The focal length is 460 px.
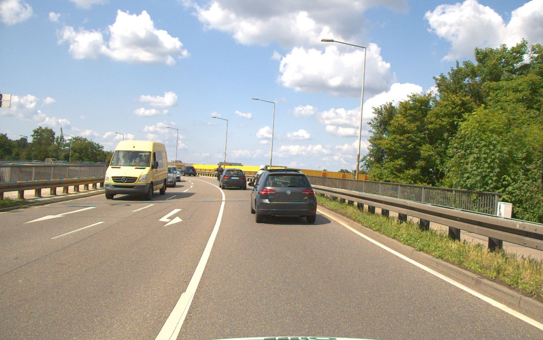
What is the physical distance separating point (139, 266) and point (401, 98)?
21.1 m

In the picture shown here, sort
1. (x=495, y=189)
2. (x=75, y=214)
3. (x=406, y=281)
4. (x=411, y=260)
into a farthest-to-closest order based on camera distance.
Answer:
(x=75, y=214) > (x=495, y=189) > (x=411, y=260) > (x=406, y=281)

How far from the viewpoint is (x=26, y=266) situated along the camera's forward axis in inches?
270

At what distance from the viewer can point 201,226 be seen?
12067mm

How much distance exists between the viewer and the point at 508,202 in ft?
37.5

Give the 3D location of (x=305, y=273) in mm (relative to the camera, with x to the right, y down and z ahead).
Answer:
(432, 1476, 6681)

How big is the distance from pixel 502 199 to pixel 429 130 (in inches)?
447

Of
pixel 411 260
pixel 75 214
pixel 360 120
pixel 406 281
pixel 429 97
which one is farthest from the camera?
pixel 360 120

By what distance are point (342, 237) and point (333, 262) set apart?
2.99 m

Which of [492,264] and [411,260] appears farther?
[411,260]

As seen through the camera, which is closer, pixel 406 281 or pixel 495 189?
pixel 406 281

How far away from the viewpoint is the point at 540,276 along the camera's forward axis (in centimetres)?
537

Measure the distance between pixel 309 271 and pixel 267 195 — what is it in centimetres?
518

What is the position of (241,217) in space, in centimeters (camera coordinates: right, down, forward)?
(-105, 149, 1414)

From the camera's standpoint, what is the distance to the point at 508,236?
254 inches

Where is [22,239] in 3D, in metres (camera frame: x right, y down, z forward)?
(-5.19, 1.41, 9.36)

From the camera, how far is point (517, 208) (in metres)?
11.9

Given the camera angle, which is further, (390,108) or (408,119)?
(390,108)

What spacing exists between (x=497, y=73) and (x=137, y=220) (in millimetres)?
21640

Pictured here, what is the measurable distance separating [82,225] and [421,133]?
18.0m

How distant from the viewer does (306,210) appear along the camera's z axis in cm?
1205

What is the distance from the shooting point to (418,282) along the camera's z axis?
20.8 feet

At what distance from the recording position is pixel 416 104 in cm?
2371
